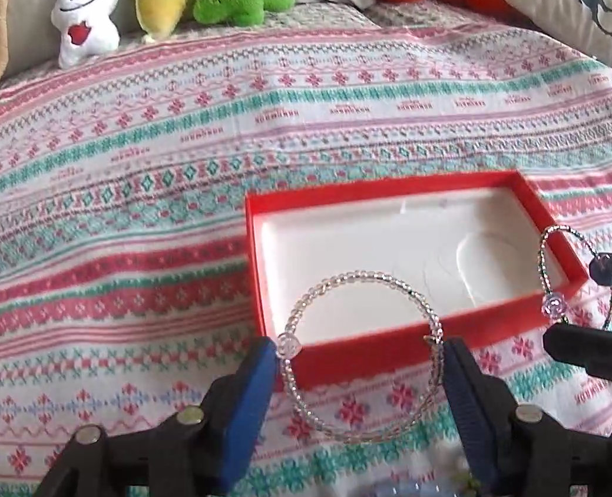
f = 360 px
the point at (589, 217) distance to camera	0.252 m
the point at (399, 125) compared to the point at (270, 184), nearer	the point at (270, 184)
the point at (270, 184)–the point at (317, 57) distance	0.197 m
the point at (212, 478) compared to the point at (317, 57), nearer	the point at (212, 478)
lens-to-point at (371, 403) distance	0.177 m
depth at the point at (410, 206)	0.211 m
